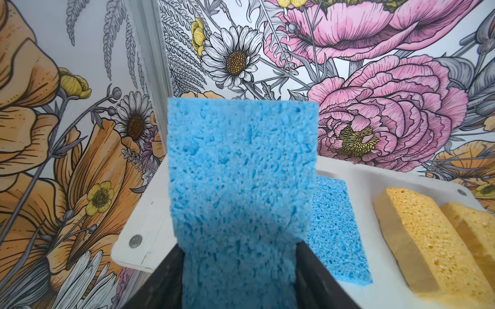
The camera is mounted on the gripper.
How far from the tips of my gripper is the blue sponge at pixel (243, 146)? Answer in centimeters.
5.7 cm
